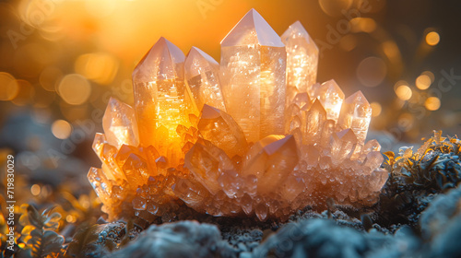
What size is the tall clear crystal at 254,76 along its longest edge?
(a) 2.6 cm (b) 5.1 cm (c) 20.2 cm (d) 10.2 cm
(b)
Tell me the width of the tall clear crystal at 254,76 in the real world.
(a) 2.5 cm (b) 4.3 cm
(a)
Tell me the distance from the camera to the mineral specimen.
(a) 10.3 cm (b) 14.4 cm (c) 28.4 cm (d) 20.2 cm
(b)
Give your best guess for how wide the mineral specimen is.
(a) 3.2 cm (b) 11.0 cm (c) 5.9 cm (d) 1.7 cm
(b)
